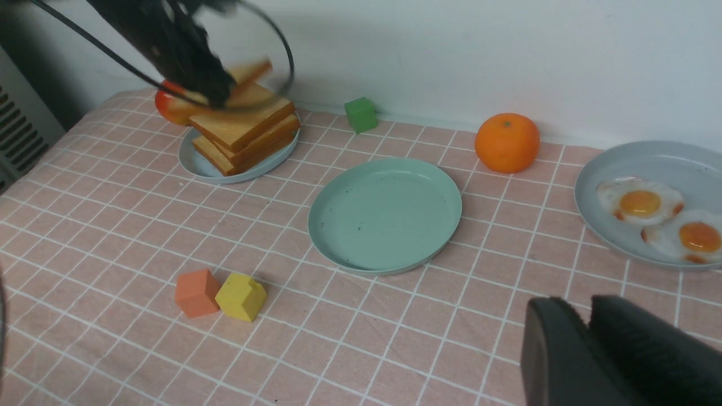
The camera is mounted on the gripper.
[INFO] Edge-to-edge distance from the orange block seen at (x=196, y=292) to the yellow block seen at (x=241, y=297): 1.3cm
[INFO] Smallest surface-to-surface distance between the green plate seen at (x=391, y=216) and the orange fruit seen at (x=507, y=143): 4.4cm
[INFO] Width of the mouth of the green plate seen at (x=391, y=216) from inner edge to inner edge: 17.5cm
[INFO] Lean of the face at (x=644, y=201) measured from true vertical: 85°
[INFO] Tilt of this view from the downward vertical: 47°
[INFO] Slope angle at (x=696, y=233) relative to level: 1°
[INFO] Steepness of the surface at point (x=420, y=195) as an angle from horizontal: 1°
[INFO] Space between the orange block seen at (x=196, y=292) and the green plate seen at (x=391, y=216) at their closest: 11.6cm
